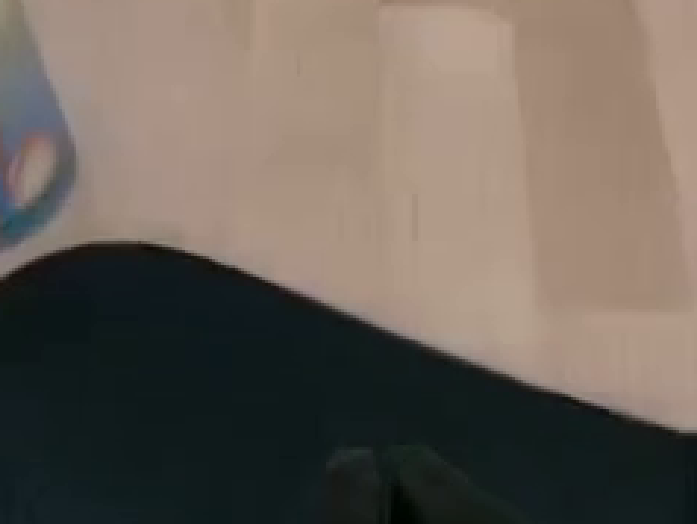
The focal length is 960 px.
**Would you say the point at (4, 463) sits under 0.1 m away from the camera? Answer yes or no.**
no

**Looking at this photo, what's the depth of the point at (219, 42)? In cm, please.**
35.4 cm

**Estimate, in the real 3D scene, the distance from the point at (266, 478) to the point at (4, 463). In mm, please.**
71 mm

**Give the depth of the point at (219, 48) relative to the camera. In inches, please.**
13.9 in

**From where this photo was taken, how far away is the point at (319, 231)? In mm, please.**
306 mm

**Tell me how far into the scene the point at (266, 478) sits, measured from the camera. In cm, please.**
24.6 cm

